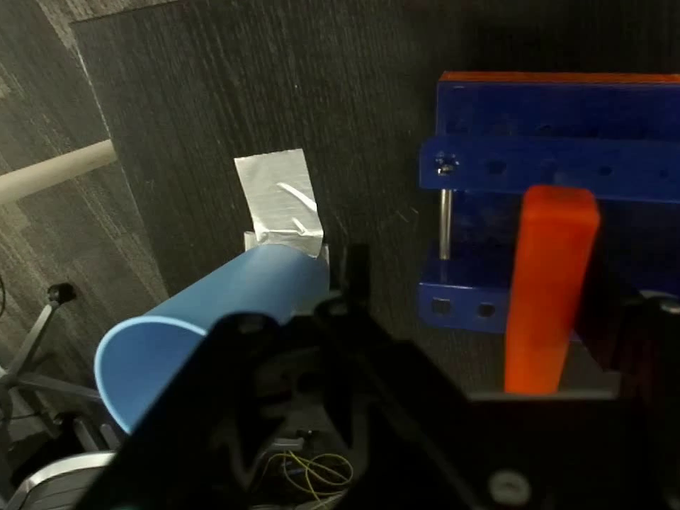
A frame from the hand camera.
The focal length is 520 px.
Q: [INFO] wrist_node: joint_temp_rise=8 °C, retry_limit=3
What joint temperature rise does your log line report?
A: 8 °C
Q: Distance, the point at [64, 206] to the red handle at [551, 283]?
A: 1.835 meters
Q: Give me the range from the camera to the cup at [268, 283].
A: 0.286 meters
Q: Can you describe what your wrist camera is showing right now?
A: I'm looking down at a dark wood-grain tabletop with a light blue cup-like container at its edge, next to a piece of silver tape. On the right is a dark blue metal fixture with a bright orange-red block-shaped piece in front of it. Blurry dark gripper parts fill the bottom of the view, and the floor shows beyond the table.
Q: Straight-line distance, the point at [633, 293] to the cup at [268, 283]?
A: 0.196 meters
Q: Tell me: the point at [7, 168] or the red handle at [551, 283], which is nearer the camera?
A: the red handle at [551, 283]
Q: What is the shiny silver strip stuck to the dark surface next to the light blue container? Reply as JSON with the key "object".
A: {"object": "piece of silver tape"}
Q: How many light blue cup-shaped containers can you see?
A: Just one.
